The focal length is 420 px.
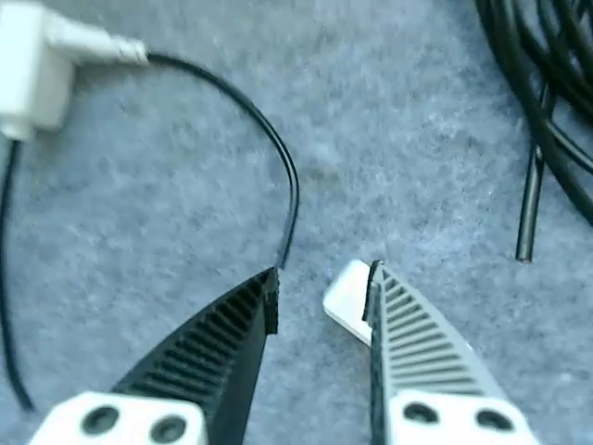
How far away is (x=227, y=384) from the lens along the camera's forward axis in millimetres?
88

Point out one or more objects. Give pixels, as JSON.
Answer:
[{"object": "thin black cord", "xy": [295, 198]}]

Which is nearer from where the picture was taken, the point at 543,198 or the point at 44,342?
the point at 543,198

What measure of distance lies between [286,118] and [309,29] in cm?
3.8

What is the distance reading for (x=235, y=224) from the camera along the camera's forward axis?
0.574 ft

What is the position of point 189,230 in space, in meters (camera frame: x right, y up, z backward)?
(-0.045, -0.003, -0.179)

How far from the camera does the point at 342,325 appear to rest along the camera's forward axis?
16.2 cm

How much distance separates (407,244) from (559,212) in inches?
2.15

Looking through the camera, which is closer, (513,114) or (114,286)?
(513,114)

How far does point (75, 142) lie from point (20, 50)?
0.137ft

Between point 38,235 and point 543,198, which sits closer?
point 543,198

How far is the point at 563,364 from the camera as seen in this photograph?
0.15 meters

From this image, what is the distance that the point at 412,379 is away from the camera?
0.278ft

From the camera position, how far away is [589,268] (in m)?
0.15

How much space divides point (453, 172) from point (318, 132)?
0.06 meters

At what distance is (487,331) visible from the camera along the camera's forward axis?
0.15 meters

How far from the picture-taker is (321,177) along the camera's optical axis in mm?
170

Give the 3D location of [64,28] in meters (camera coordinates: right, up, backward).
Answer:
(-0.096, 0.080, -0.173)
